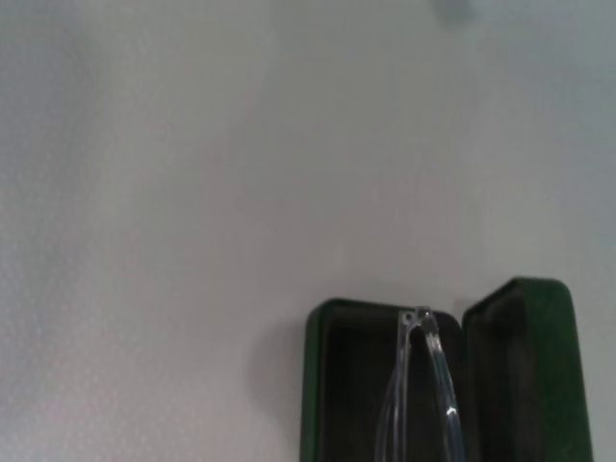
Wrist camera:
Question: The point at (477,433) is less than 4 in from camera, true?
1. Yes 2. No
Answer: 2

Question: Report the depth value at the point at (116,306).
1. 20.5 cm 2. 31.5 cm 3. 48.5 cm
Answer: 1

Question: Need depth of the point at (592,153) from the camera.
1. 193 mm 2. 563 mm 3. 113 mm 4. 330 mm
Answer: 4

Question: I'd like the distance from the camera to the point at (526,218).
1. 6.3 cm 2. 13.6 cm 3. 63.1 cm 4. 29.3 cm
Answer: 4

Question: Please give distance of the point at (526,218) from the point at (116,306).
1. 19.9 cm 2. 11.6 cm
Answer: 1

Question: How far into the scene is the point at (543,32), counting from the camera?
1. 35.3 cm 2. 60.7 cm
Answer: 1

